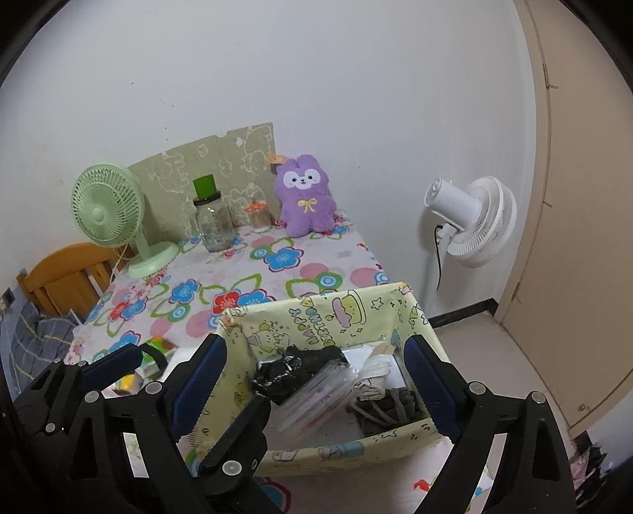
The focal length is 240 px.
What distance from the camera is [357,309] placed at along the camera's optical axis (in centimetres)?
24.7

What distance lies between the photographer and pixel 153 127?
481mm

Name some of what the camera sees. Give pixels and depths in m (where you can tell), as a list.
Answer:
- white folded cloth [376,368]: 0.203 m
- yellow cartoon-print fabric box [336,312]: 0.247 m
- black crumpled bag [297,368]: 0.234 m
- white floor fan [471,222]: 0.567 m
- purple plush [307,198]: 0.552 m
- clear packet [317,399]

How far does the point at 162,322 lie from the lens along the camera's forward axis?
14.87 inches

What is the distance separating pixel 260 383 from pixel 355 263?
0.965 feet

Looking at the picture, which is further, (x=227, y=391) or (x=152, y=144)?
(x=152, y=144)

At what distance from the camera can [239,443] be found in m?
0.075

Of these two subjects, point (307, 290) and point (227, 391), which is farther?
point (307, 290)

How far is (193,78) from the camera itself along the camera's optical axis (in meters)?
0.433

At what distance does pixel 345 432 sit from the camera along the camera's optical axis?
202 mm

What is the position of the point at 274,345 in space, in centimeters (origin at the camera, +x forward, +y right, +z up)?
(26.3, -4.5, -8.4)

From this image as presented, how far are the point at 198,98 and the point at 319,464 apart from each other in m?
0.749

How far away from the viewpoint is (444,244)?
648 millimetres

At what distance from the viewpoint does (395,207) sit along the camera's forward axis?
28.97 inches

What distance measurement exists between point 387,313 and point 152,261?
1.946 ft

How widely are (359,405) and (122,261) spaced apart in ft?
2.709

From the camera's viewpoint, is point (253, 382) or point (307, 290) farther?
point (307, 290)

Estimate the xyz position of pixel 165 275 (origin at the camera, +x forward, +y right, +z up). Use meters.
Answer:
(0.514, -0.362, -0.012)
